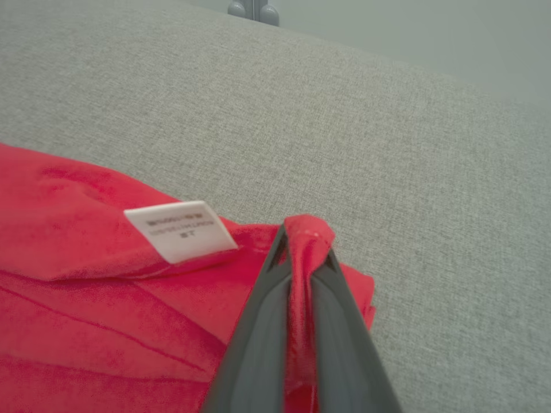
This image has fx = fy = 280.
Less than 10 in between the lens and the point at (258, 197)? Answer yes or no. Yes
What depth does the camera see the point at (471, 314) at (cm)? Approximately 13.5 cm
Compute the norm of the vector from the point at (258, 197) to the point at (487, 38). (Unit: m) Approximately 0.555 m
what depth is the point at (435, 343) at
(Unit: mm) Approximately 127 mm
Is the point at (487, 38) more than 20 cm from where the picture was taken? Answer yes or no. Yes
